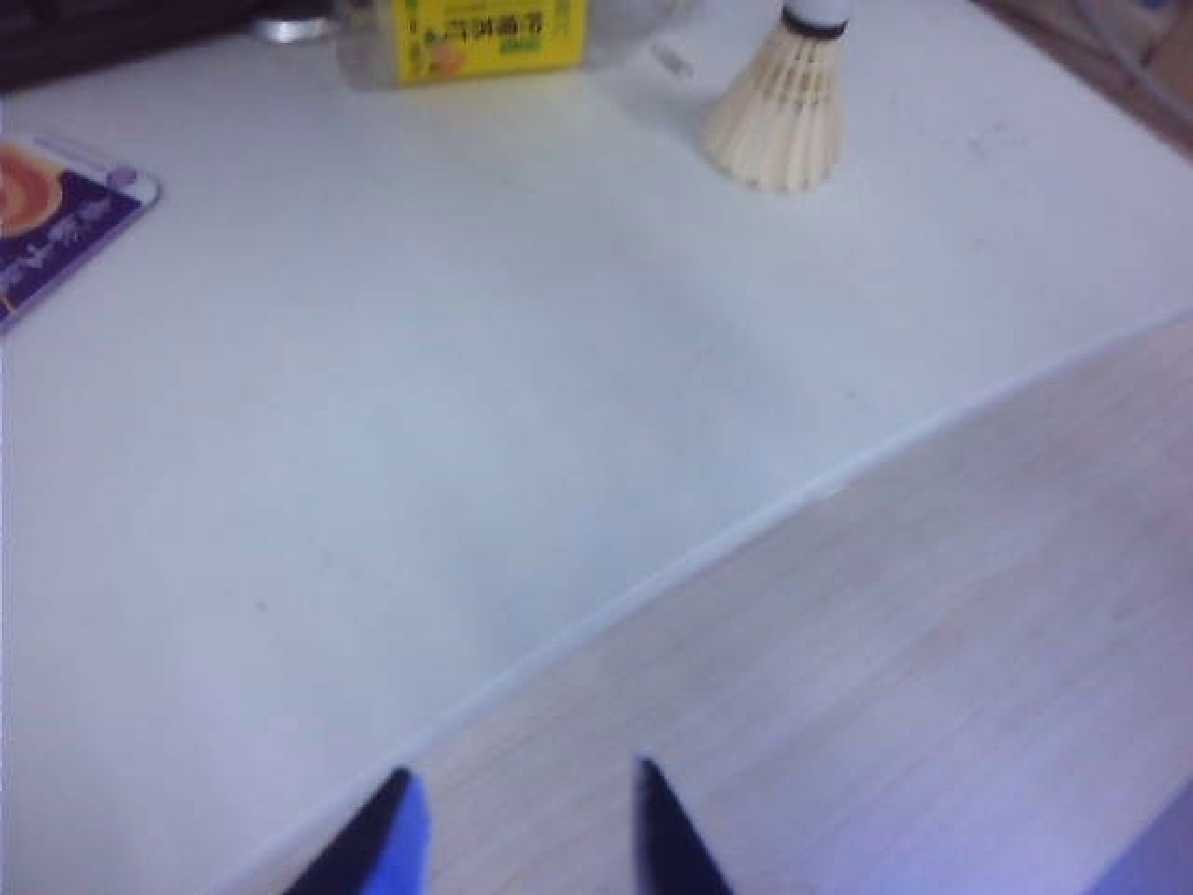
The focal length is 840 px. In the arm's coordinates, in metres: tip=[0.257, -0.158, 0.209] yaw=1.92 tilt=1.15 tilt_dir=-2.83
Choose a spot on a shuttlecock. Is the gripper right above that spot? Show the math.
Shuttlecock: pixel (772, 135)
Going straight down, the gripper lands: below the picture
Error right in the picture ~ 0.083 m
Error up in the picture ~ 0.295 m
Picture right, in the arm's axes = (cos(yaw), sin(yaw)) = (cos(1.92), sin(1.92)) = (-0.342, 0.940)
Picture up, in the arm's axes = (-sin(yaw), cos(yaw)) = (-0.940, -0.342)
Move = error right * picture right + error up * picture up = 0.083 * (-0.342, 0.940) + 0.295 * (-0.940, -0.342) = (-0.306, -0.023) m
Target = tip + move = (0.257, -0.158) + (-0.306, -0.023) = (-0.049, -0.181) m
Length of the move = sqrt((-0.306)**2 + (-0.023)**2) = 0.307 m
Lined up (within 0.02 m)? 0.307 >= 0.02, so no
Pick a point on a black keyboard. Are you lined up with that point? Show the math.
Black keyboard: pixel (47, 36)
Going straight down, the gripper lands: below the picture
Error right in the picture ~ -0.210 m
Error up in the picture ~ 0.298 m
Picture right, in the arm's axes = (cos(yaw), sin(yaw)) = (cos(1.92), sin(1.92)) = (-0.342, 0.940)
Picture up, in the arm's axes = (-sin(yaw), cos(yaw)) = (-0.940, -0.342)
Move = error right * picture right + error up * picture up = -0.210 * (-0.342, 0.940) + 0.298 * (-0.940, -0.342) = (-0.208, -0.299) m
Target = tip + move = (0.257, -0.158) + (-0.208, -0.299) = (0.049, -0.457) m
Length of the move = sqrt((-0.208)**2 + (-0.299)**2) = 0.364 m
Lined up (within 0.02 m)? 0.364 >= 0.02, so no
